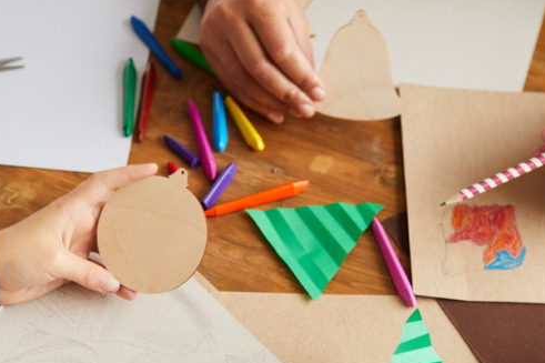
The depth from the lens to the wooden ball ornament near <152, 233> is 73.3 cm.
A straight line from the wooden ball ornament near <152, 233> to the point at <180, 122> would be 12.9 cm long.
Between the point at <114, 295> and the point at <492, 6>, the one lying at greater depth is the point at <492, 6>.
